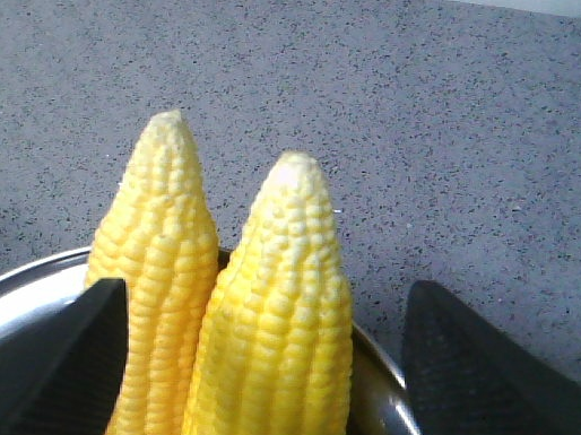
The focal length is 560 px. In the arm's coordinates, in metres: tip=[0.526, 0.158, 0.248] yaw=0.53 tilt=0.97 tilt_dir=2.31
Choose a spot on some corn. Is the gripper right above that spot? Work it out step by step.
Corn: at (268, 396)
Going straight down, the gripper lands at: (287, 340)
Error right in the image ~ -0.007 m
Error up in the image ~ -0.011 m
Image right, in the arm's axes = (cos(yaw), sin(yaw)) = (cos(0.53), sin(0.53)) = (0.863, 0.506)
Image up, in the arm's axes = (-sin(yaw), cos(yaw)) = (-0.506, 0.863)
Move = error right * image right + error up * image up = -0.007 * (0.863, 0.506) + (-0.011) * (-0.506, 0.863) = (0.000, -0.013) m
New position = tip + move = (0.526, 0.158) + (0.000, -0.013) = (0.526, 0.145) m
Distance to move = sqrt(0.000**2 + (-0.013)**2) = 0.013 m
Lined up (within 0.02 m)? 0.013 < 0.02, so yes
